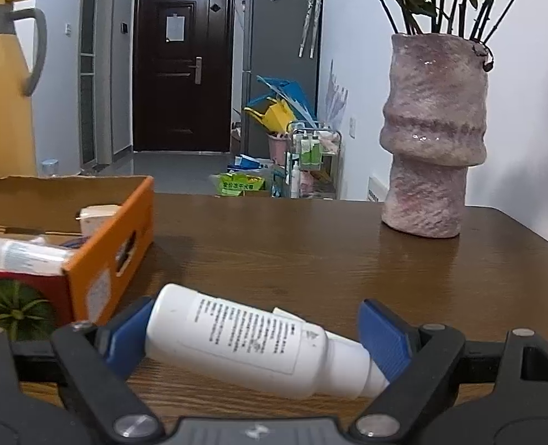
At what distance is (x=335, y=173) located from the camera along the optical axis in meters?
2.040

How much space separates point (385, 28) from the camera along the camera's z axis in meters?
1.311

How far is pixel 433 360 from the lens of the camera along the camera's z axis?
0.257 ft

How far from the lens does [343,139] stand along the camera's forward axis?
197.1 cm

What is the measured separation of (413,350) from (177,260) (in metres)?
0.320

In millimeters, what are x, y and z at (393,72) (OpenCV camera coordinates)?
(144, -176, 454)

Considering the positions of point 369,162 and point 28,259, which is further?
point 369,162

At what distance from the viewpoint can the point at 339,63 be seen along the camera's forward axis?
210.0cm

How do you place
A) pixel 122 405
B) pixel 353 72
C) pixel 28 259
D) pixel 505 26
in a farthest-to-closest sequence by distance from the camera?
1. pixel 353 72
2. pixel 505 26
3. pixel 28 259
4. pixel 122 405

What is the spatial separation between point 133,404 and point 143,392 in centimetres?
18.0

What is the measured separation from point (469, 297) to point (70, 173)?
134.43 inches

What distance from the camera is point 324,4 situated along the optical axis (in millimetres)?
2525

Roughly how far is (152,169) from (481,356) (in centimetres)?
410.0

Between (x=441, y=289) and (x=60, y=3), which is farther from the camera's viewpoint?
(x=60, y=3)

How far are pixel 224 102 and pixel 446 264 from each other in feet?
14.378

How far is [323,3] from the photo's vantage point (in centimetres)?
258.8

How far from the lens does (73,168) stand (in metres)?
3.200

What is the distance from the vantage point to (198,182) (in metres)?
3.569

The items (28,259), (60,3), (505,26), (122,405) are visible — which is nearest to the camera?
(122,405)

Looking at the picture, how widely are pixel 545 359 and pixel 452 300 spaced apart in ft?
0.926

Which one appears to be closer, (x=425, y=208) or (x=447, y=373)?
(x=447, y=373)

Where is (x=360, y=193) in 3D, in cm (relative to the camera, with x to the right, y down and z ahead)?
(35.3, -11.8, 166.0)

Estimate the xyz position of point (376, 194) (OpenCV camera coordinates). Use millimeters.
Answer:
(349, -93, 1376)
